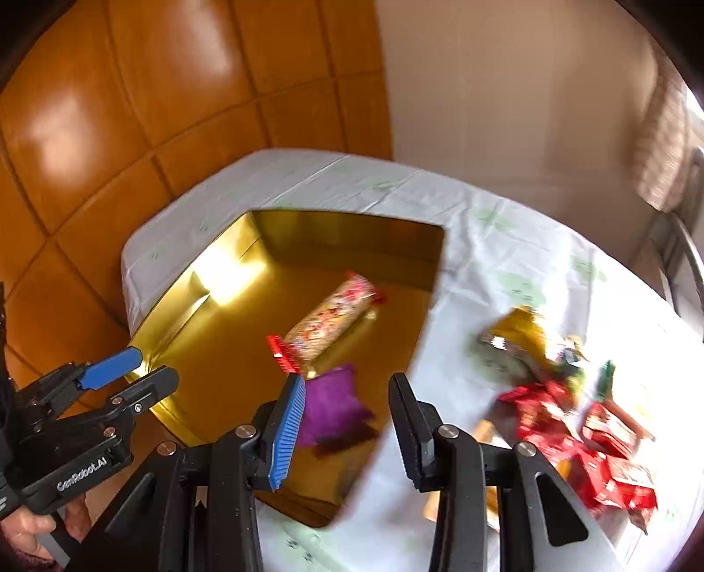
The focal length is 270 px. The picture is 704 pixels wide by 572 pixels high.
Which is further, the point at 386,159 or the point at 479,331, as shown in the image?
the point at 386,159

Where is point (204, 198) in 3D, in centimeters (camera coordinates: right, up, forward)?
(-33.8, 26.0, 54.7)

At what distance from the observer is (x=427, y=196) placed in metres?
0.380

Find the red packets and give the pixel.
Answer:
(572, 435)

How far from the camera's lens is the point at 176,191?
0.645 meters

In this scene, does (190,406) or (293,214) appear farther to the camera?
(293,214)

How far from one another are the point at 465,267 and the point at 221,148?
809 millimetres

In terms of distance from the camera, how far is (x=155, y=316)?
258 mm

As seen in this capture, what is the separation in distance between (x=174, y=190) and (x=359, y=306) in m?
0.745

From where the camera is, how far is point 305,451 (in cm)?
18.9

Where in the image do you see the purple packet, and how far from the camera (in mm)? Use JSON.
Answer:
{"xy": [332, 404], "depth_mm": 178}

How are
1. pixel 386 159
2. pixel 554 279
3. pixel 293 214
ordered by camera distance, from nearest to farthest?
pixel 554 279 < pixel 293 214 < pixel 386 159

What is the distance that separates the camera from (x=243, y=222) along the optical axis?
1.139ft

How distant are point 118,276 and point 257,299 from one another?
661mm

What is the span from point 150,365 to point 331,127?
3.613 feet

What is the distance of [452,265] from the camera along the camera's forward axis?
0.285m

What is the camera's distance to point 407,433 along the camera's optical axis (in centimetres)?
8.2

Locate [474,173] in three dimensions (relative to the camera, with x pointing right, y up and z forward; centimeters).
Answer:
(64.3, 66.6, 111.9)

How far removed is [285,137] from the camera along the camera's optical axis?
0.841 m
